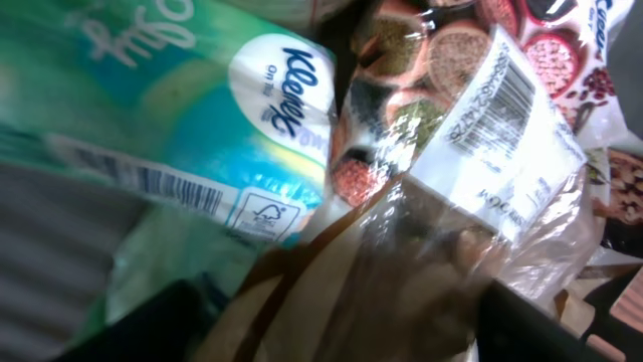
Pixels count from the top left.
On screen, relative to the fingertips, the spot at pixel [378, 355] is lower.
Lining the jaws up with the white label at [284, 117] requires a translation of 0.01 meters to the left and 0.05 meters up.
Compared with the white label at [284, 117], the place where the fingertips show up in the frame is lower.
